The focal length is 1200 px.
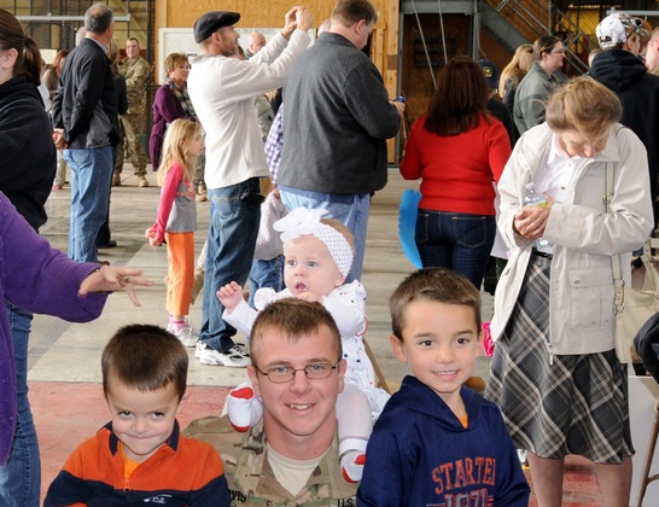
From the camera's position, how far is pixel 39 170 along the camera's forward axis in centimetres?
383

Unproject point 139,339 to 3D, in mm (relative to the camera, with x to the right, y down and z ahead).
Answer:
(-405, 184, 2551)

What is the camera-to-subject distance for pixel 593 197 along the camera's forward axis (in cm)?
426

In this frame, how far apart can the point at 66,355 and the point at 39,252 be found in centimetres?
440

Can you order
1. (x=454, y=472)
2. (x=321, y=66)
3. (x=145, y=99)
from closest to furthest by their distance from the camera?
1. (x=454, y=472)
2. (x=321, y=66)
3. (x=145, y=99)

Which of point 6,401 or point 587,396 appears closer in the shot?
point 6,401

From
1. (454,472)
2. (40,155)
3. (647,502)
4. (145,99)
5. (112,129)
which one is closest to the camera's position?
(454,472)

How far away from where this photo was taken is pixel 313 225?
3739 millimetres

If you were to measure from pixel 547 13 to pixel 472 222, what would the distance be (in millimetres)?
14806

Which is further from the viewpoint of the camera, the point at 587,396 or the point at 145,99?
the point at 145,99

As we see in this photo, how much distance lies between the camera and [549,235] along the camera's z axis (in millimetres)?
4153

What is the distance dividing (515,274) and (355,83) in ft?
7.21

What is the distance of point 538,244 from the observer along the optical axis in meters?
4.33

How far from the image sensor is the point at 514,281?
4405 mm

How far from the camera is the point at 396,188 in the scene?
1731cm

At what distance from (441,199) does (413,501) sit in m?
3.49

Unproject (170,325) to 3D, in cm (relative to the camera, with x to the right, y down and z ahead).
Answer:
(-101, 46, 760)

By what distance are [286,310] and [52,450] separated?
126 inches

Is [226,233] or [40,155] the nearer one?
[40,155]

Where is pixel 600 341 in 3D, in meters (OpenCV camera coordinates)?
(0.96, 0.31, 4.25)

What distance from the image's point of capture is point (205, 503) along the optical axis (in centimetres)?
251

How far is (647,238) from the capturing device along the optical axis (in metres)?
4.35

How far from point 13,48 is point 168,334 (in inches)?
62.3
